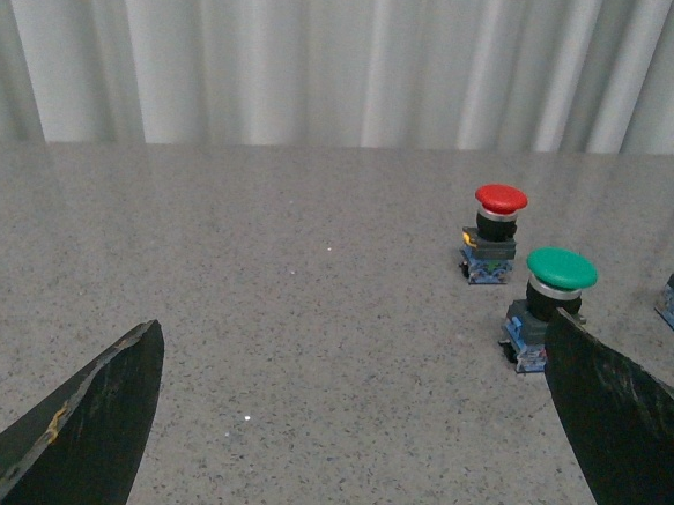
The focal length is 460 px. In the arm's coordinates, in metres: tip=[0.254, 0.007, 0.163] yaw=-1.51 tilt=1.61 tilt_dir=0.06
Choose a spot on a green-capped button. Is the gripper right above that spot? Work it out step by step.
Green-capped button: pixel (556, 267)
Going straight down, the gripper lands: below the picture
Gap right in the picture ≈ 0.147 m
Gap up in the picture ≈ 0.153 m
Picture right, in the arm's axes = (cos(yaw), sin(yaw)) = (cos(-1.51), sin(-1.51)) = (0.061, -0.998)
Picture up, in the arm's axes = (-sin(yaw), cos(yaw)) = (0.998, 0.061)
Move = gap right × picture right + gap up × picture up = 0.147 × (0.061, -0.998) + 0.153 × (0.998, 0.061) = (0.162, -0.137) m
New position = tip + move = (0.254, 0.007) + (0.162, -0.137) = (0.416, -0.130) m
Length of the move = √(0.162² + (-0.137)²) = 0.212 m
Lined up (within 0.02 m)? 0.212 ≥ 0.02, so no
